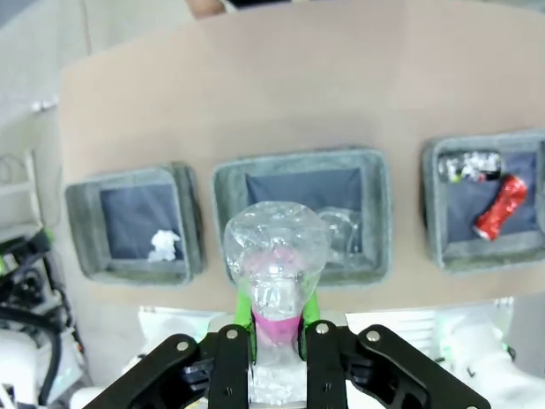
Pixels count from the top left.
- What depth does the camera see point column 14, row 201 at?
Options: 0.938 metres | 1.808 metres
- 1.808 metres
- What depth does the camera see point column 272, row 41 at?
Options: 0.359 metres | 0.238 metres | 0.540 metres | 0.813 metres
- 0.540 metres
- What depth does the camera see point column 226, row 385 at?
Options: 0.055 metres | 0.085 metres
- 0.085 metres
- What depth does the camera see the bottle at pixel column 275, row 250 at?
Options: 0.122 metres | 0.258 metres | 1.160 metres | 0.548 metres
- 0.122 metres
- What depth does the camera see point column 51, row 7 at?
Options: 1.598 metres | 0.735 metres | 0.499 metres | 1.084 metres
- 1.598 metres
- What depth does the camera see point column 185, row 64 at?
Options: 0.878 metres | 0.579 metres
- 0.579 metres
